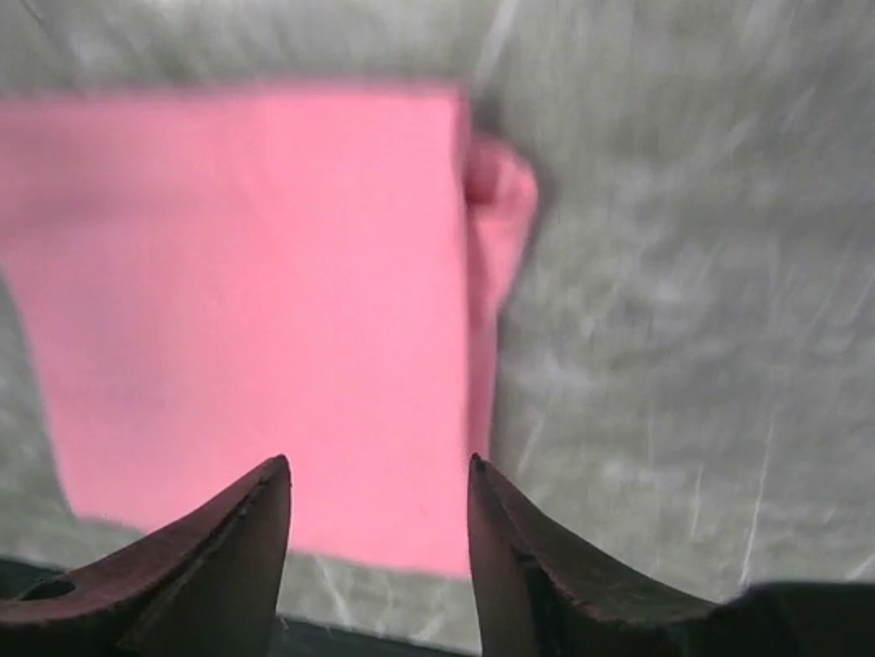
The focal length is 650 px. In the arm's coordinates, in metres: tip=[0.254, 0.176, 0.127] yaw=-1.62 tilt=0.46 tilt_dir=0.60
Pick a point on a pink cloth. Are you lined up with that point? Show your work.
Pink cloth: at (251, 273)
Where the gripper would land: (461, 323)
Offset right in the picture ~ -0.084 m
Offset up in the picture ~ 0.007 m
Picture right, in the arm's axes = (cos(yaw), sin(yaw)) = (cos(-1.62), sin(-1.62)) = (-0.049, -0.999)
Picture up, in the arm's axes = (-sin(yaw), cos(yaw)) = (0.999, -0.049)
Move = offset right * picture right + offset up * picture up = -0.084 * (-0.049, -0.999) + 0.007 * (0.999, -0.049) = (0.011, 0.084) m
New position = tip + move = (0.254, 0.176) + (0.011, 0.084) = (0.265, 0.260) m
Length of the move = sqrt(0.011**2 + 0.084**2) = 0.085 m
Lined up (within 0.02 m)? 0.085 >= 0.02, so no
